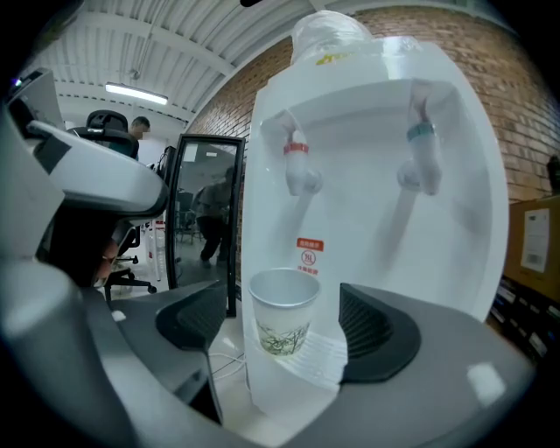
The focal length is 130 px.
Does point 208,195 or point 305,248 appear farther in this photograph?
point 208,195

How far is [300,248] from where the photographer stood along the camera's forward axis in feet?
0.519

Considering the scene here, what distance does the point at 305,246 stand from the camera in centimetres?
15.4

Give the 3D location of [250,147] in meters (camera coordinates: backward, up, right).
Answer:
(-0.176, 0.108, -0.044)

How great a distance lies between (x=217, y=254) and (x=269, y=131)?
0.633 metres

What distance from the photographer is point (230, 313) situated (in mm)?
628

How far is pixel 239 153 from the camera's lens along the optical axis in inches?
24.90

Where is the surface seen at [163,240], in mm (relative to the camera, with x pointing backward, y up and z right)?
(-952, -171, -1059)

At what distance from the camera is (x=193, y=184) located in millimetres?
594

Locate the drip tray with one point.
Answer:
[322,361]

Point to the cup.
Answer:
[282,325]

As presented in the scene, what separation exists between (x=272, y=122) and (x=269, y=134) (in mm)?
18

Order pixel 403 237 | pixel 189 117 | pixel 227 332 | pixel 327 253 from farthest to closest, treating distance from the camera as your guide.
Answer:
1. pixel 189 117
2. pixel 227 332
3. pixel 327 253
4. pixel 403 237

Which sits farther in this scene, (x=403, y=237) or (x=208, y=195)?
(x=208, y=195)

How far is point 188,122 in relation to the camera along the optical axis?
7.164 feet

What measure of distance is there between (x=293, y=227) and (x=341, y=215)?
5.9 centimetres

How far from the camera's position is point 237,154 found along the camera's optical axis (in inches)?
24.93

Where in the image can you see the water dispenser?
(464, 211)

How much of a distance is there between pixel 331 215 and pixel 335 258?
0.047m

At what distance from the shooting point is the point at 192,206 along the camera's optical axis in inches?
23.48
